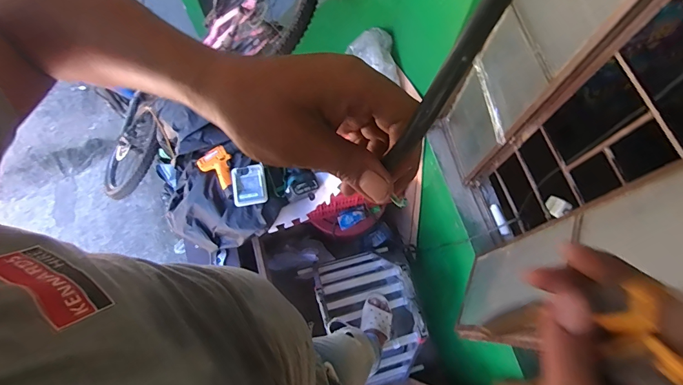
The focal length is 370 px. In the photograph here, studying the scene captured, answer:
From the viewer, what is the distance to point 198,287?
37.7 centimetres

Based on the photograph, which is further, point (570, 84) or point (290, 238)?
point (290, 238)

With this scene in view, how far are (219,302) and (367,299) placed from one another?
3.730 ft

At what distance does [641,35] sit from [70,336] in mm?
2363

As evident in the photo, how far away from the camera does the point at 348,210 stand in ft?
5.803

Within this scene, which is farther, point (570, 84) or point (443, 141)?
point (443, 141)

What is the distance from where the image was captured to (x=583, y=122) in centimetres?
207.7

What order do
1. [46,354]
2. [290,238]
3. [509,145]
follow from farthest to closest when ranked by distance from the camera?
[290,238] > [509,145] > [46,354]

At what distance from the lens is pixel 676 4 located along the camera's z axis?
158.9 cm

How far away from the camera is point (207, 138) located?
138.1 centimetres

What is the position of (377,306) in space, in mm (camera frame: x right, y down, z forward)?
(139, 443, 1433)

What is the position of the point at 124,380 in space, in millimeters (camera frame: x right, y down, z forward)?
(-131, 113, 222)

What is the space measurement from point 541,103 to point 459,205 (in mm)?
552

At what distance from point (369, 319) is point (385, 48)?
1.045m

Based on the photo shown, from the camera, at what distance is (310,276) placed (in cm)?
205.2

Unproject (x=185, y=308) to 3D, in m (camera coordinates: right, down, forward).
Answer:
(-0.141, 0.105, 0.334)

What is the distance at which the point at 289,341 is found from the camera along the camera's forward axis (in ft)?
1.393

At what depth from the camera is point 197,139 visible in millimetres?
1387

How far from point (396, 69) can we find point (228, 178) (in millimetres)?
778

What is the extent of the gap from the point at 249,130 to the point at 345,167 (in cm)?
5.8

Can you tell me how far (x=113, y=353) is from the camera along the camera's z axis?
0.230m

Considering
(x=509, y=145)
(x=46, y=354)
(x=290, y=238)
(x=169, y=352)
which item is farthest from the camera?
(x=290, y=238)

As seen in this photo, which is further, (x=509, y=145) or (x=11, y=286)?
(x=509, y=145)
